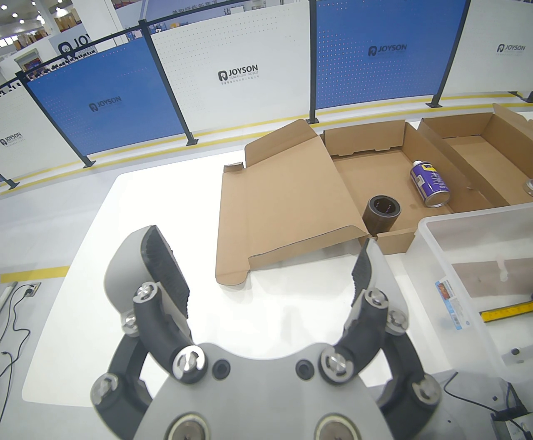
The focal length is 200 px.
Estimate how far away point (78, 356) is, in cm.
31.3
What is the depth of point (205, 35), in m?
1.689
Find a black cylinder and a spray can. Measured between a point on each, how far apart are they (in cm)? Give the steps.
Black cylinder: at (382, 211), depth: about 33.9 cm
Spray can: at (434, 191), depth: about 36.1 cm
Gap in the image plane: about 12.5 cm
Depth gap = 36.1 - 33.9 = 2.2 cm
Straight-line distance = sqrt(gap in the image plane^2 + depth gap^2) = sqrt(12.5^2 + 2.2^2) = 12.7 cm
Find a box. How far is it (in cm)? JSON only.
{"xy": [465, 256], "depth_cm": 31.9}
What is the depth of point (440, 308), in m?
0.247
